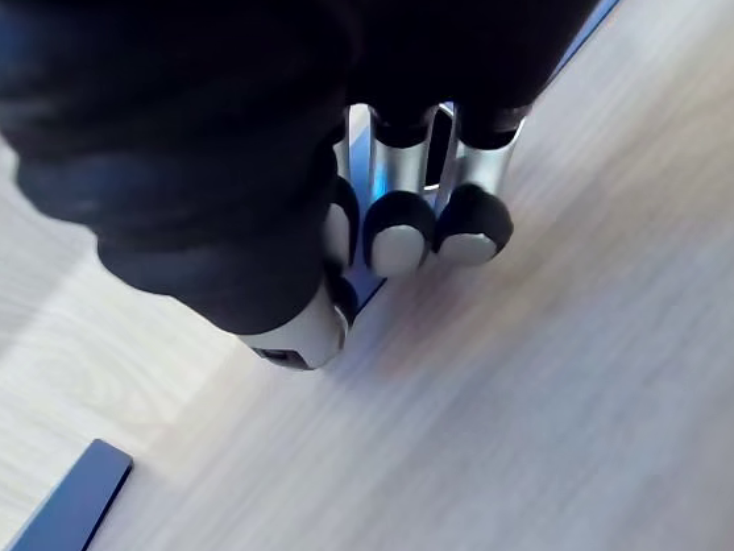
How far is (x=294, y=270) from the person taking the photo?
7.7 cm

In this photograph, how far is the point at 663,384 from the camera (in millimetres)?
65

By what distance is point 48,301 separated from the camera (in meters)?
0.302

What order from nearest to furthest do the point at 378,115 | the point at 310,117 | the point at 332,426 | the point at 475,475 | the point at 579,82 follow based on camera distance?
the point at 310,117, the point at 475,475, the point at 378,115, the point at 332,426, the point at 579,82

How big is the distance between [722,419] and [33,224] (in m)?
0.397

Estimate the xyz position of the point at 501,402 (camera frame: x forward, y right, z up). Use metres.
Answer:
(0.086, 0.029, -0.028)

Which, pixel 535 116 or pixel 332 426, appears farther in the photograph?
pixel 535 116

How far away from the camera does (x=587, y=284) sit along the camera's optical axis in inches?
3.55

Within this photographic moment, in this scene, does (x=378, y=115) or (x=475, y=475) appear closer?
(x=475, y=475)

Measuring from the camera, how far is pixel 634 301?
79mm

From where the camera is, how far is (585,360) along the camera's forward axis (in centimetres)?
7.8

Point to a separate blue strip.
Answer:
(49, 534)

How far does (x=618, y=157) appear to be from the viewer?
0.111 m

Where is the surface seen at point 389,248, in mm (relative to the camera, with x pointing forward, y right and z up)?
(120, 7, 8)

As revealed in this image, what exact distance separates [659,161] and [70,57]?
0.115 metres

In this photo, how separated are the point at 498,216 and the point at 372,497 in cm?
8.3

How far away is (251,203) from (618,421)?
0.068 meters

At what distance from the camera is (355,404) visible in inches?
5.08
